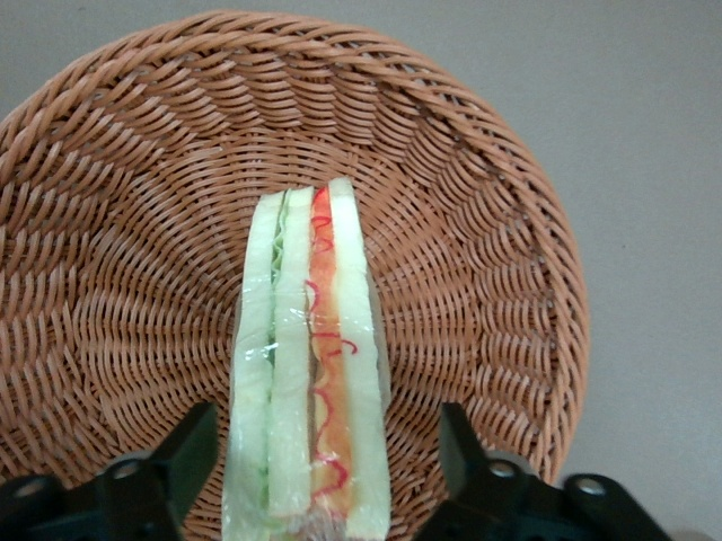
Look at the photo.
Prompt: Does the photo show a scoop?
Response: No

Prompt: What lateral correction lines the TCP up with the basket at column 474, row 225?
Response: Right 7 centimetres

Prompt: To center the sandwich at column 310, row 373 on the gripper's axis, what sideways and vertical motion is required?
Response: Left 1 centimetre, up 2 centimetres

